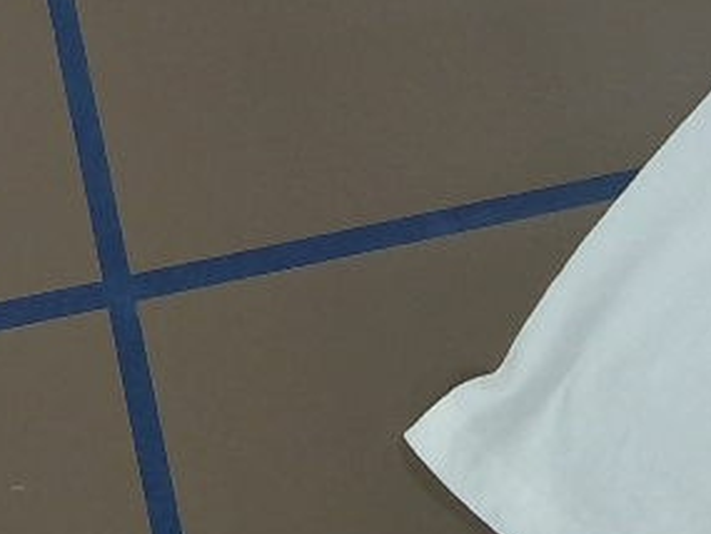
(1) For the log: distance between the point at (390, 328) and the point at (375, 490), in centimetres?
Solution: 5.8 centimetres
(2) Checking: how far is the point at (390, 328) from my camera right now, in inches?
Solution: 16.6 inches
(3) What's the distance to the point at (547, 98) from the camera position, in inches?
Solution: 17.7 inches
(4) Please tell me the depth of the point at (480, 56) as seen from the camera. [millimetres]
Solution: 450 millimetres
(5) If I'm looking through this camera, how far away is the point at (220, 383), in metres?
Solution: 0.410 metres
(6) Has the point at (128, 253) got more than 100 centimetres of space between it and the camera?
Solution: no
